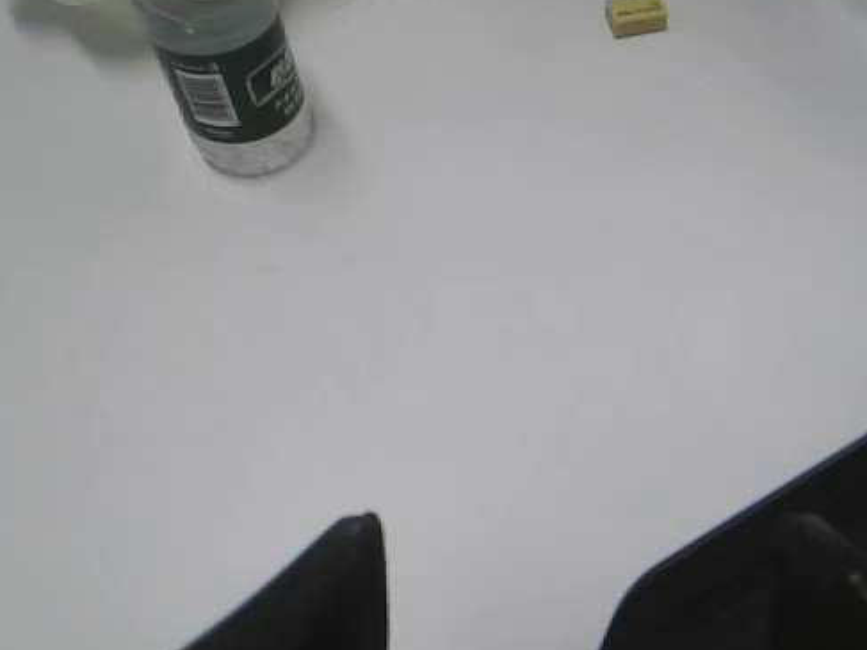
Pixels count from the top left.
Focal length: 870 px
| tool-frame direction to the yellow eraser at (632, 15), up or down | Up |
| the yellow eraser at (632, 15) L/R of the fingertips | Right |
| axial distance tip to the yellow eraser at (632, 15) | 43 cm |
